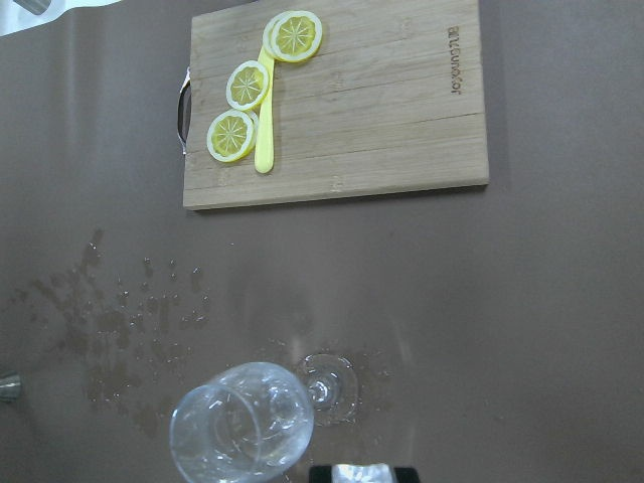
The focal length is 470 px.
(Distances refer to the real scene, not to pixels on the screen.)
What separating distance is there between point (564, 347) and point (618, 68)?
0.812 feet

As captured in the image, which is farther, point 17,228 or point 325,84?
point 17,228

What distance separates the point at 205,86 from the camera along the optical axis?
0.543 metres

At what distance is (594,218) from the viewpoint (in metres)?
0.396

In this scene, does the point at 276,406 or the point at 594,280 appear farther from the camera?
the point at 594,280

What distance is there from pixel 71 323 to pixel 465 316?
47.3cm

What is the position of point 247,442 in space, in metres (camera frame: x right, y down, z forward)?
(-0.047, 0.124, 0.285)

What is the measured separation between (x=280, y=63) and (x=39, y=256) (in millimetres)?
410

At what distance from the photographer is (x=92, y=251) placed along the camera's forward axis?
589mm

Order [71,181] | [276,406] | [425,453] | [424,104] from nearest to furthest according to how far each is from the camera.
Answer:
[276,406], [425,453], [424,104], [71,181]

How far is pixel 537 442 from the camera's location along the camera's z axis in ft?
1.264

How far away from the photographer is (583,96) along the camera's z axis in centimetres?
41.3

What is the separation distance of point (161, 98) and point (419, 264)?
1.265 ft

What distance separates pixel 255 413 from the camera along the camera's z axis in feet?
0.924

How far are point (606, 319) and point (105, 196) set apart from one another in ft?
1.862

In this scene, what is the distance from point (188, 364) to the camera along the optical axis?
51.5 cm

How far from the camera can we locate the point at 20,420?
58.8cm

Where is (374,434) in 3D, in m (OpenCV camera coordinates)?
(0.048, 0.181, 0.433)

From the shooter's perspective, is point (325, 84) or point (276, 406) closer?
point (276, 406)

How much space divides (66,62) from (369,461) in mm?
653

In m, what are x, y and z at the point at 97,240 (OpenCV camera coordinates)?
(-0.286, 0.001, 0.589)

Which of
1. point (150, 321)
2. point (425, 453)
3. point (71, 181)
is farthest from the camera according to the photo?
point (71, 181)

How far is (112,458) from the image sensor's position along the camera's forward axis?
1.740 feet
